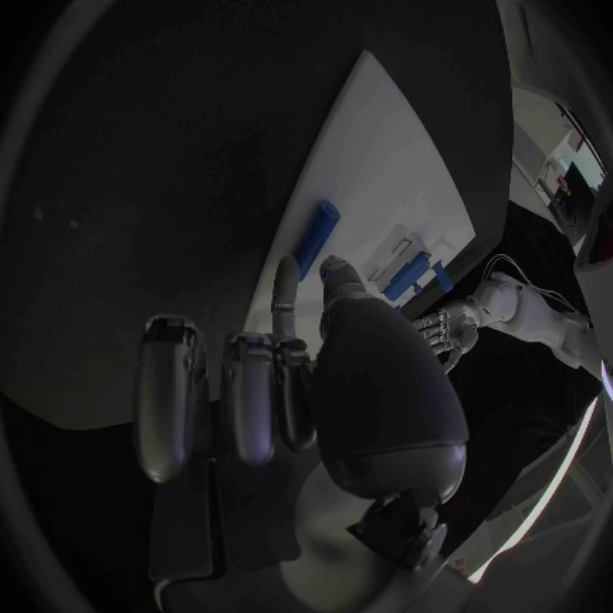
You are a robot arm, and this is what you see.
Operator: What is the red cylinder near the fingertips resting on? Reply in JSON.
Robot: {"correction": "The cylinder near the fingertips is blue, not red.", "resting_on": "a white board"}
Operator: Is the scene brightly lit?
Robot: No, most of the scene is quite dark.
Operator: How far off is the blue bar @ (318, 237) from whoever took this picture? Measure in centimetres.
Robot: 12.5 centimetres
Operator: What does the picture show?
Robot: A robot hand reaches toward a blue cylinder on a white board, with other blue parts and a second robot hand nearby.
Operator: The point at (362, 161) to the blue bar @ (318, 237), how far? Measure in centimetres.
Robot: 5.0 centimetres
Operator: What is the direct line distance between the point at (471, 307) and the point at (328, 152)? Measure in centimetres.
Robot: 43.4 centimetres
